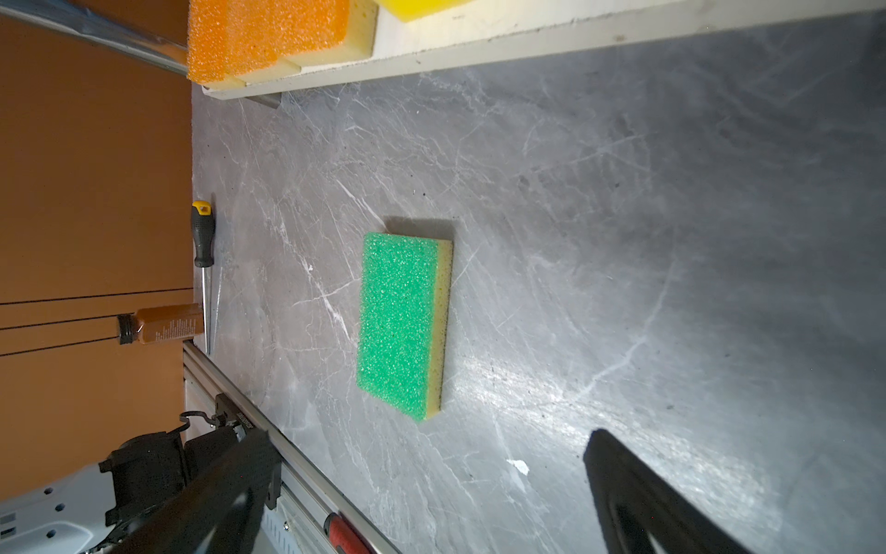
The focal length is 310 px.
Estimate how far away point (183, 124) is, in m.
0.580
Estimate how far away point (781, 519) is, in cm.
11.9
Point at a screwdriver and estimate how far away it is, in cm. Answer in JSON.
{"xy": [201, 208], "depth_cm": 47.4}
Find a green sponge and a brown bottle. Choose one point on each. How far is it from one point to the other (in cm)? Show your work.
Green sponge: at (407, 264), depth ~ 20.9 cm
Brown bottle: at (149, 326), depth ~ 47.9 cm
Gap across the image ~ 42.9 cm
Depth gap = 47.9 - 20.9 = 27.0 cm
Total distance = sqrt(gap across the image**2 + depth gap**2) = sqrt(42.9**2 + 27.0**2) = 50.7 cm
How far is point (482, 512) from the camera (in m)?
0.203
